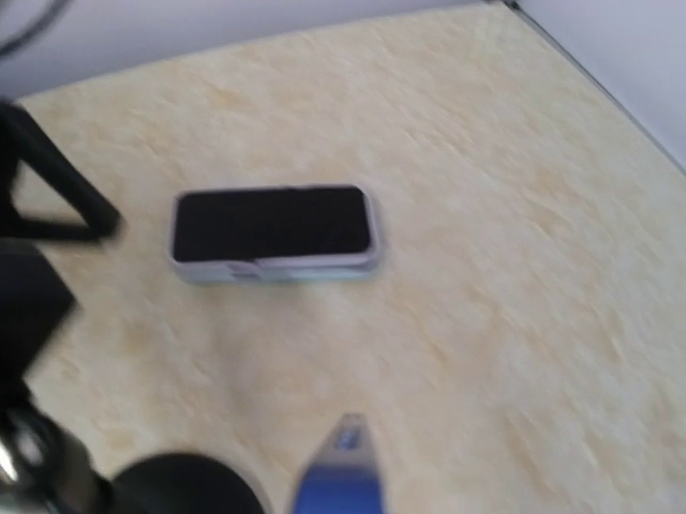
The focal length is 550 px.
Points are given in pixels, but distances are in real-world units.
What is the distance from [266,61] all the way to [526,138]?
0.280 m

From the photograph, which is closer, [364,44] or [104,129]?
[104,129]

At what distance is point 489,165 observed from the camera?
1.597 ft

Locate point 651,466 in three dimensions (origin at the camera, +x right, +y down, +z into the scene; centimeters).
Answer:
(21.5, 14.3, 33.1)

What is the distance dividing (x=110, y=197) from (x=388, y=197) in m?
0.233

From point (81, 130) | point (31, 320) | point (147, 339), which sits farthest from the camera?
point (81, 130)

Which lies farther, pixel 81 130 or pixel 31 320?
pixel 81 130

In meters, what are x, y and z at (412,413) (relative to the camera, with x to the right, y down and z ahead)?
(0.048, 0.102, 0.347)

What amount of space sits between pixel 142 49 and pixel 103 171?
20.5cm

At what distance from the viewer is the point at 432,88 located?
0.549 meters

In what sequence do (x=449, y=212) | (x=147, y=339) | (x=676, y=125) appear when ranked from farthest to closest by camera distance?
(x=676, y=125)
(x=449, y=212)
(x=147, y=339)

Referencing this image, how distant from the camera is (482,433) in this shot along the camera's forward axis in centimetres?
34.1

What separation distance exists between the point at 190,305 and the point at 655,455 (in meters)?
0.345

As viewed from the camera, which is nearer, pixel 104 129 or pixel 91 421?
pixel 91 421

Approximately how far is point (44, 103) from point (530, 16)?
0.618 metres

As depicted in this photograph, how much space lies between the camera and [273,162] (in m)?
0.470

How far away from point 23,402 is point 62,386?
0.801ft

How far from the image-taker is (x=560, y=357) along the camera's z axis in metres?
0.377

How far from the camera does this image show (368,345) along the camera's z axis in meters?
0.374

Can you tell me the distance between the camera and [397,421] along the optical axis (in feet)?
1.127

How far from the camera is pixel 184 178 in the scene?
0.453 meters

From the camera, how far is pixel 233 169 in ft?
1.516

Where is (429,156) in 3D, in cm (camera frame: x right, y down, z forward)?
(8.3, -9.1, 48.8)
